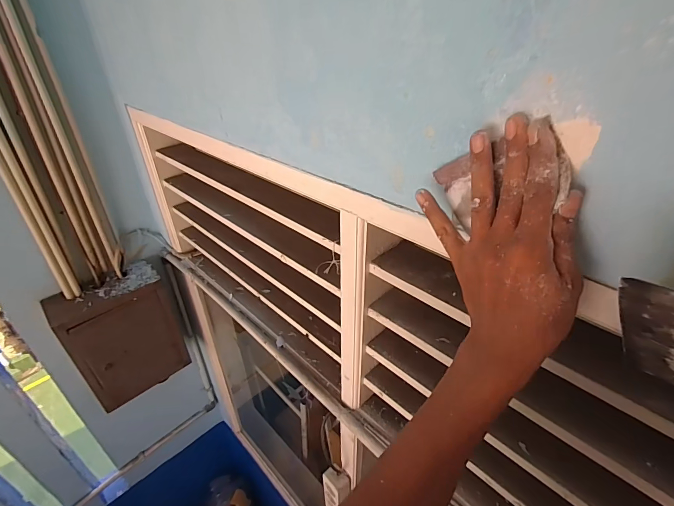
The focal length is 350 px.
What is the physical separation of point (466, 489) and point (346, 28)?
66.5cm

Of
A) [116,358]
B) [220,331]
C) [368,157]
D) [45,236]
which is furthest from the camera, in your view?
[220,331]

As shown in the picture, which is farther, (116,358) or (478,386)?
(116,358)

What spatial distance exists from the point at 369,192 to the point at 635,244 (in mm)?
245

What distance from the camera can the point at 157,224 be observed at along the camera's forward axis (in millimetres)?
1166

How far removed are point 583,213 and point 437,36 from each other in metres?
0.18

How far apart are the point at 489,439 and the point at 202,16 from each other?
27.47 inches

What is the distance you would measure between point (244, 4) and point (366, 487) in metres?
0.54

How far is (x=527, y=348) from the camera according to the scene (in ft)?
0.86

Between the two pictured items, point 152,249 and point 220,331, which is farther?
point 220,331

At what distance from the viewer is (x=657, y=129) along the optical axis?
0.23 m

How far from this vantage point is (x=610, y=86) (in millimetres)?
232

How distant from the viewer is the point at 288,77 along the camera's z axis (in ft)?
1.42

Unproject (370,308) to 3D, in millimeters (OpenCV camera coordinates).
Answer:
(52, 88, 555)

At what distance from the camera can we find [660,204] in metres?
0.24

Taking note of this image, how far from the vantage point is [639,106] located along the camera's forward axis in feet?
0.75

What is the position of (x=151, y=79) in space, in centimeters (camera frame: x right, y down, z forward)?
(-38.6, -35.7, 72.6)

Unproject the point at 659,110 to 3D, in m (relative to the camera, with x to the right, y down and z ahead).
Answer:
(0.192, -0.085, 0.222)

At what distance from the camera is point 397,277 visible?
19.08 inches

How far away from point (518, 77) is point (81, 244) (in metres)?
1.15

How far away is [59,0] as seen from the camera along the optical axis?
792 mm

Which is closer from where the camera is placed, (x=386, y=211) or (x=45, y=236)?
(x=386, y=211)

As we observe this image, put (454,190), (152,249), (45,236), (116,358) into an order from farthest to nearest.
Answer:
(152,249)
(116,358)
(45,236)
(454,190)
